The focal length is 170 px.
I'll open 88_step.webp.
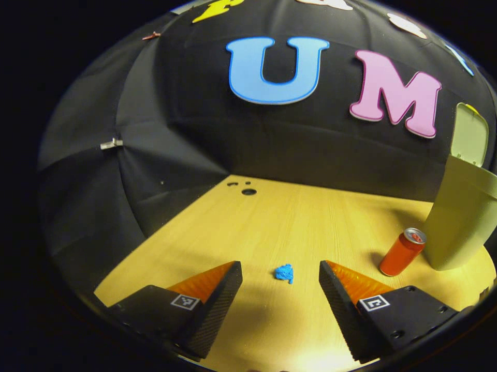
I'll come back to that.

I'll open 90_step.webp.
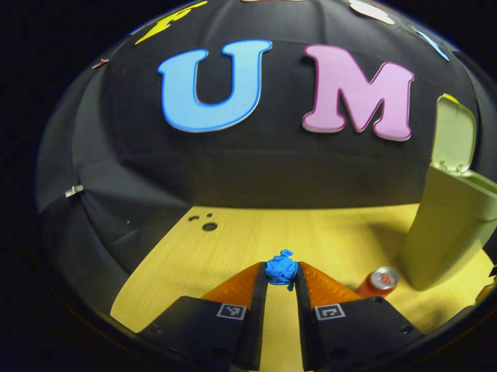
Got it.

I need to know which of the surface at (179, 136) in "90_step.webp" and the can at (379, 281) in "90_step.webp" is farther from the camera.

the surface at (179, 136) in "90_step.webp"

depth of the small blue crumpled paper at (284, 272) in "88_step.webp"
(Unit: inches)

roughly 9.3 inches

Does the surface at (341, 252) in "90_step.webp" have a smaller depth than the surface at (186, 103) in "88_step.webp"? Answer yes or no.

yes

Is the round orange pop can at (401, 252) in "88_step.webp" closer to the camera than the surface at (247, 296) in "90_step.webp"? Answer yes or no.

no

